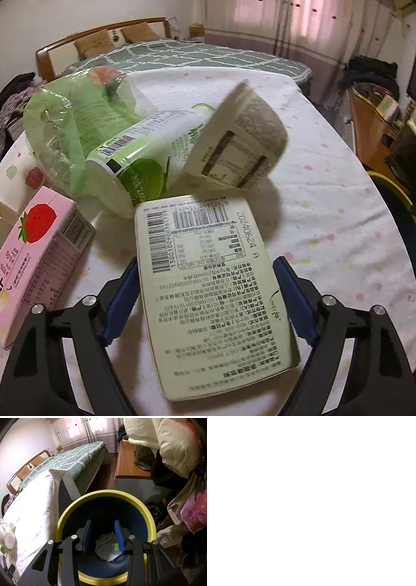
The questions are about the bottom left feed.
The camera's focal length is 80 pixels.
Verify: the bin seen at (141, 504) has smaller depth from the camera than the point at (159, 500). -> Yes
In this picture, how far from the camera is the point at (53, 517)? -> Approximately 7.3 in
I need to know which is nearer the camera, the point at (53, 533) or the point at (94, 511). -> The point at (53, 533)
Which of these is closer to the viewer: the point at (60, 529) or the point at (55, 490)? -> The point at (60, 529)
